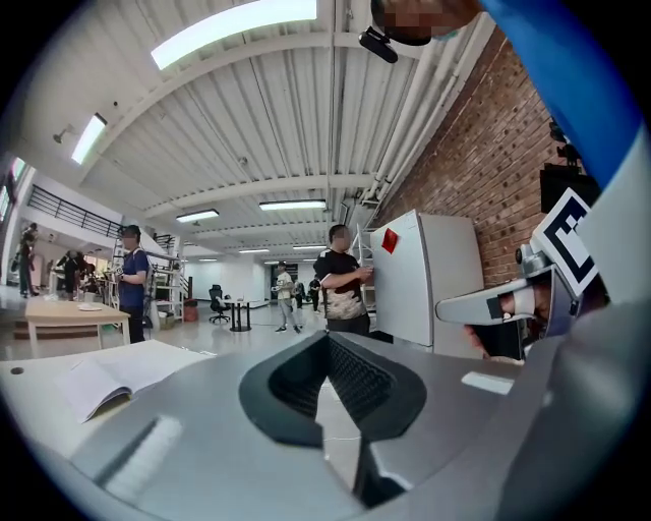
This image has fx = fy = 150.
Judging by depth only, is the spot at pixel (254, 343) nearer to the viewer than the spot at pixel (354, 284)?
No.
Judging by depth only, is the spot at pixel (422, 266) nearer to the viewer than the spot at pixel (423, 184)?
Yes.
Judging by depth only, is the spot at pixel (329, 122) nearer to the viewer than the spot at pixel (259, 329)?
Yes.
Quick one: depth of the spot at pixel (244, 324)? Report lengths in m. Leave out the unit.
4.00
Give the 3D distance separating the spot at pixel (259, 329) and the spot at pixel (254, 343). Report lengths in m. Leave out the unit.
1.05
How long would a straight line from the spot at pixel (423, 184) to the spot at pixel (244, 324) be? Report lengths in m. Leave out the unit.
5.12
